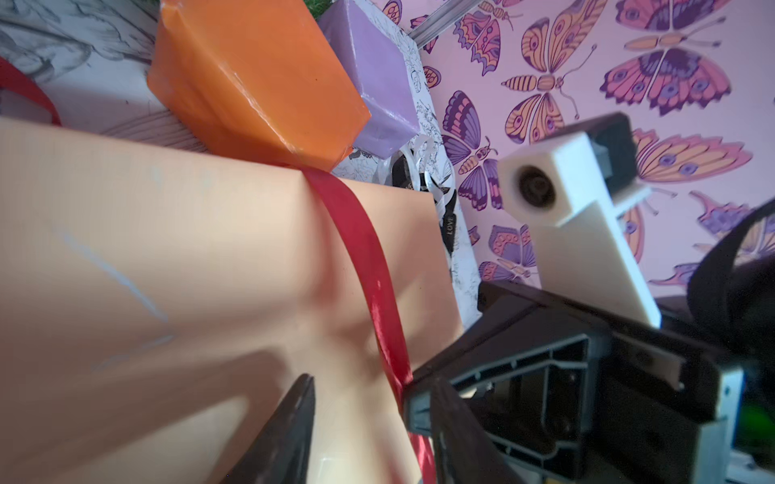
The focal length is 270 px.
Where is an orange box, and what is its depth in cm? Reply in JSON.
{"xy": [248, 74], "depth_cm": 18.8}
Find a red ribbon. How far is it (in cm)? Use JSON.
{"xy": [348, 214], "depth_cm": 12.6}
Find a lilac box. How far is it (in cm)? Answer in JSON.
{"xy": [369, 56], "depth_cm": 33.1}
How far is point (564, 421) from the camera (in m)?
0.12
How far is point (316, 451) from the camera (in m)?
0.10
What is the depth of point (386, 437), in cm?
13.2
